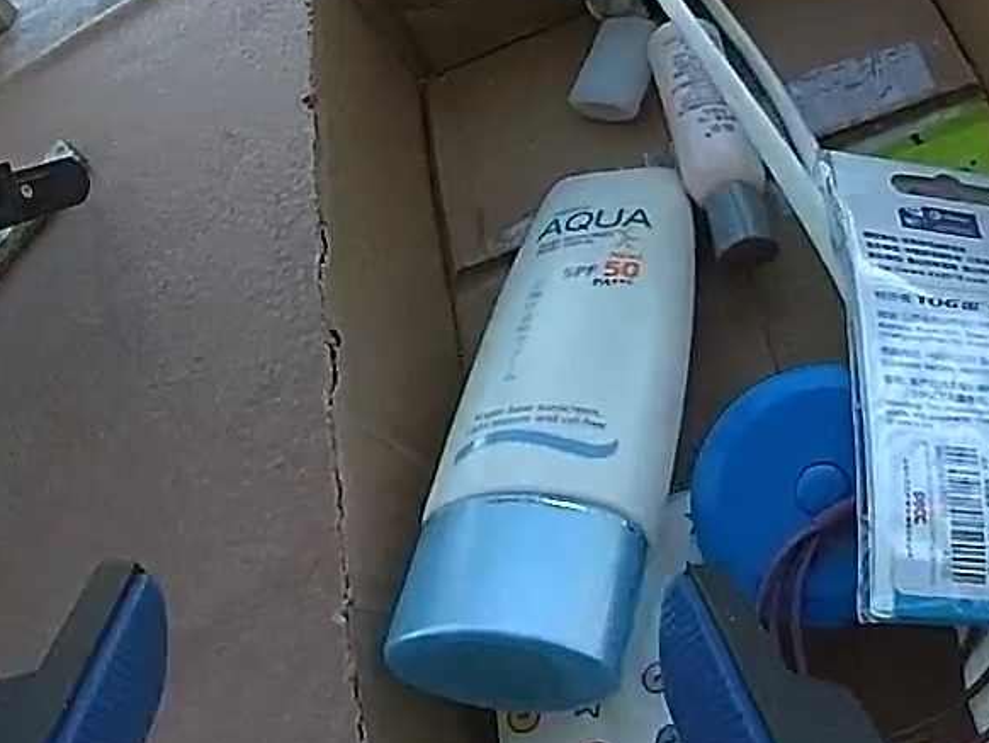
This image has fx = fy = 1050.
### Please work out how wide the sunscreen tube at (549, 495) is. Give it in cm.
4.4

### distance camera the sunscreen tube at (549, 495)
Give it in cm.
18.1

